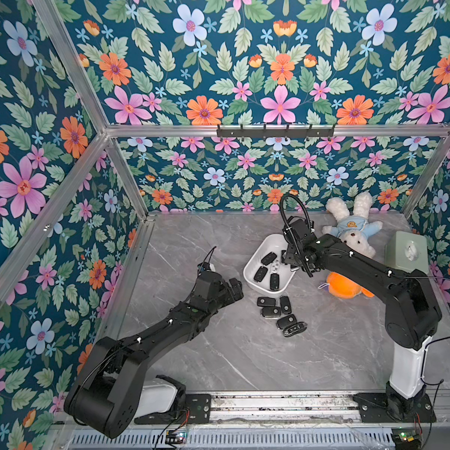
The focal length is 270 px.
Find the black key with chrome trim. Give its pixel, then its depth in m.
(297, 327), 0.883 m
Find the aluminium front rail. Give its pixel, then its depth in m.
(232, 408), 0.766 m
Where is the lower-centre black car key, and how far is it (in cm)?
(290, 320), 90.4 cm
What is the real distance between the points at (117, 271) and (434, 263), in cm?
124.6
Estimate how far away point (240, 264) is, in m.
1.056
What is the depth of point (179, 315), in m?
0.627
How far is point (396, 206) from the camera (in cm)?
125.0
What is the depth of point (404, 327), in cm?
50.1
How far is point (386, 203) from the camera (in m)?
1.230
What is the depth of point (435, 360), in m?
0.833
